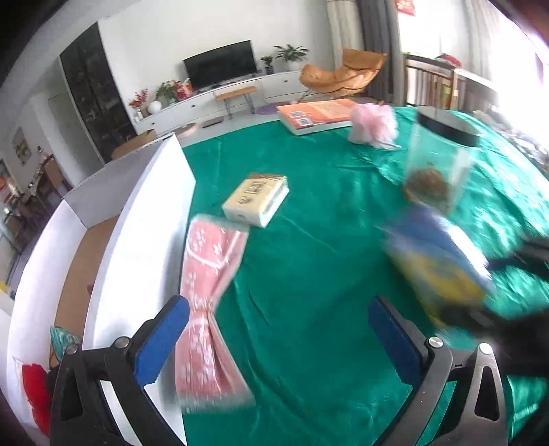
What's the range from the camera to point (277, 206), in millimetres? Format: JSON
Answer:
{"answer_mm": 280}
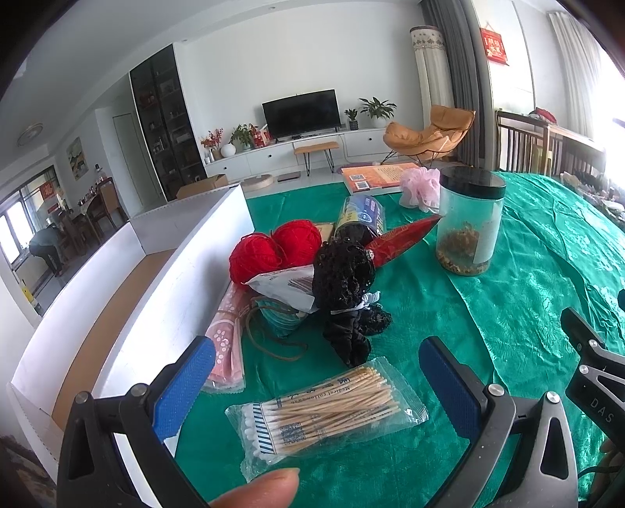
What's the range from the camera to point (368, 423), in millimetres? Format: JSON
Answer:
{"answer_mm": 137}
